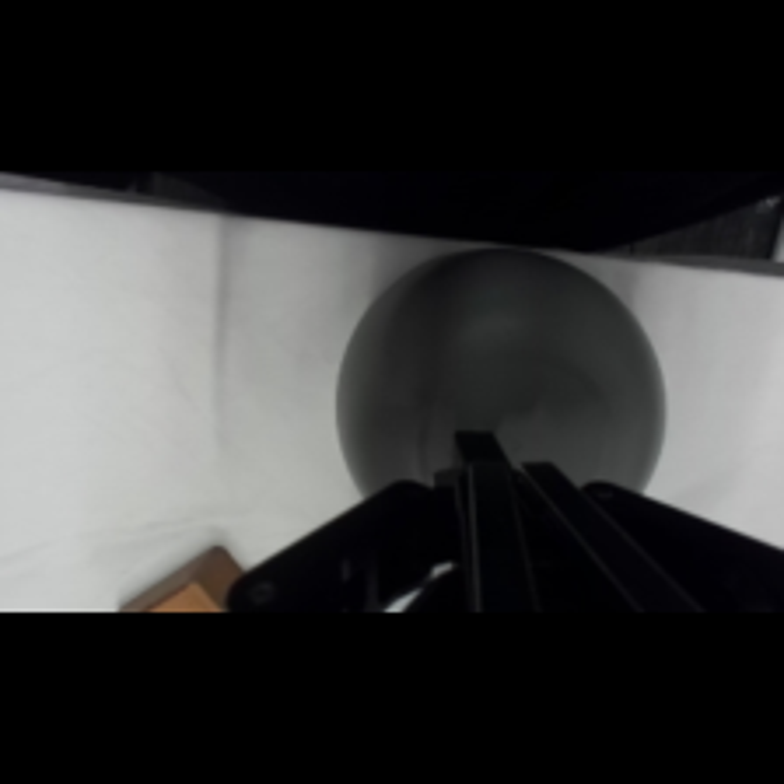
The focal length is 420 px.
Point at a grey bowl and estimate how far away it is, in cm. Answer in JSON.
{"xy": [530, 348], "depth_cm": 17.4}
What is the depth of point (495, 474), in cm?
10.8
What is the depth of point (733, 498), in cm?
24.6
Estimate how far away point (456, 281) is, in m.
0.18
